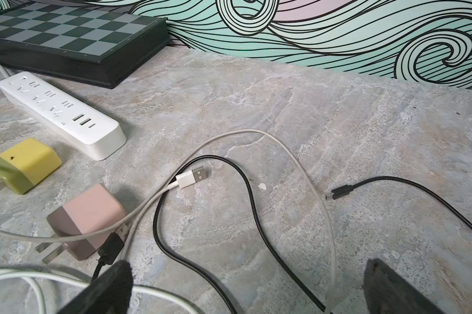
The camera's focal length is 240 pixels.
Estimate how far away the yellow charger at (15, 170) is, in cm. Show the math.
True size ≈ 4.6 cm
Opposite edges: (3, 151), (28, 190)
Apparent size = sqrt((28 - 3)^2 + (190 - 151)^2) = 46 px
Depth = focal length * true size / apparent size = 240 * 4.6 / 46 = 24.0 cm
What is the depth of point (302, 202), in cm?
22.4
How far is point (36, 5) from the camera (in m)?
0.51
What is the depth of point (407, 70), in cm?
41.0
